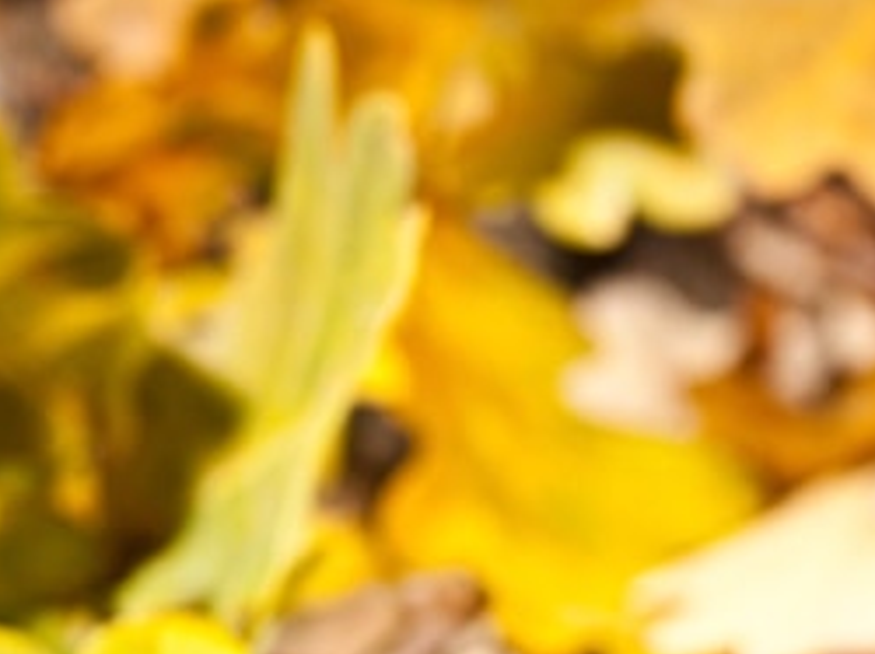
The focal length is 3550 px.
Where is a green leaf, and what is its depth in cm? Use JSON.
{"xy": [295, 351], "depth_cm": 41.5}
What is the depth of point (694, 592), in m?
0.453
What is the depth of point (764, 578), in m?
0.452
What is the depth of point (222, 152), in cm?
47.9
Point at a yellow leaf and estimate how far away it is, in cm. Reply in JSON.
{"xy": [533, 463], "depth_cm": 47.2}
